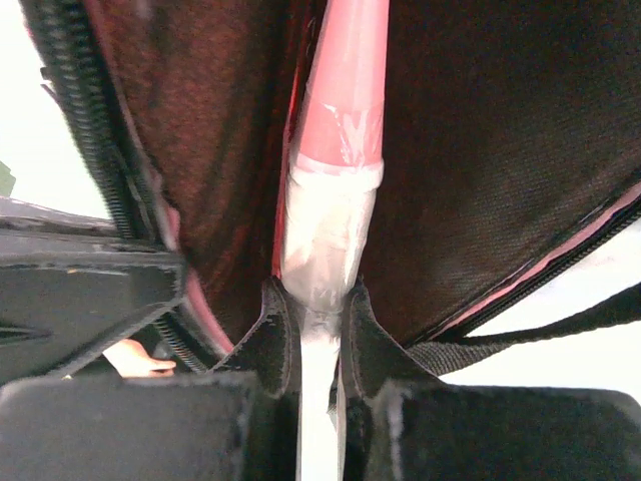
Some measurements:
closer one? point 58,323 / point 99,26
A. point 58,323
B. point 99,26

B. point 99,26

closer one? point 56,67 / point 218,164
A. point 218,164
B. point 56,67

B. point 56,67

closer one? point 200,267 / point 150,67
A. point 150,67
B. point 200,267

A. point 150,67

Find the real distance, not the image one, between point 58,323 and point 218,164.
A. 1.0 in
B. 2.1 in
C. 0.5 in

B. 2.1 in

